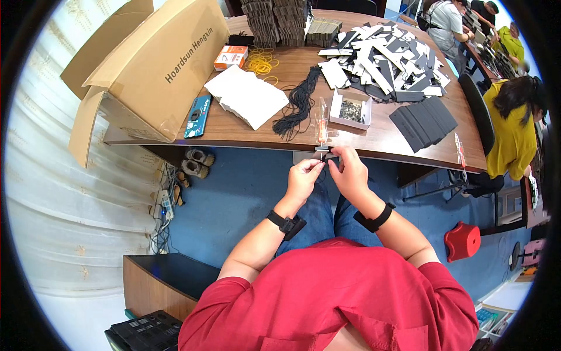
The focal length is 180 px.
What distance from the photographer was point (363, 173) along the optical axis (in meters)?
0.37

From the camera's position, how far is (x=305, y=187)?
406 millimetres

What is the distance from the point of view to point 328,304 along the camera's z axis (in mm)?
173

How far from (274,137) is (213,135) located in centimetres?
17.8

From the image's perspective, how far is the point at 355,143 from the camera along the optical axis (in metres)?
0.41

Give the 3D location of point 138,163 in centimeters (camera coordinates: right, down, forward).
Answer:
(-100.4, -4.7, 99.0)

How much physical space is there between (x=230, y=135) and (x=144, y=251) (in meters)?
1.27

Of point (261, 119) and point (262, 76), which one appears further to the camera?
point (262, 76)

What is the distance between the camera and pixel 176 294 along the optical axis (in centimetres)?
50.4

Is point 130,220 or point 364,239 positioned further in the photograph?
point 130,220

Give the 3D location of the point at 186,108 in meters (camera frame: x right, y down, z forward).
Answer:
(-0.312, -0.204, 0.520)

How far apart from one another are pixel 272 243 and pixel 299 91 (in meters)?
0.41

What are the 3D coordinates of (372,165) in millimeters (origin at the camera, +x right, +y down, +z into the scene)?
(655, -33, 1156)

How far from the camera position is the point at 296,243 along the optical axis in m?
0.51

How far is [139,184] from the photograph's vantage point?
37.39 inches

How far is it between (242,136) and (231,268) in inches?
12.77

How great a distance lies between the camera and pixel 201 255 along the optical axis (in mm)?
1101

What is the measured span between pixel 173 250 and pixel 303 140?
1.29 m

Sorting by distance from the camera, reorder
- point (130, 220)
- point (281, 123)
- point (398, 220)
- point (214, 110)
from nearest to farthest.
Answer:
point (398, 220)
point (281, 123)
point (214, 110)
point (130, 220)

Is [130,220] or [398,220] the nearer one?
[398,220]

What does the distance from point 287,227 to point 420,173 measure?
3.950 ft

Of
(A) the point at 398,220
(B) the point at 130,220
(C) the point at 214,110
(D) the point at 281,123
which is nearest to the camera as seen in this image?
(A) the point at 398,220

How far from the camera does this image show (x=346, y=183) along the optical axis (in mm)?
365
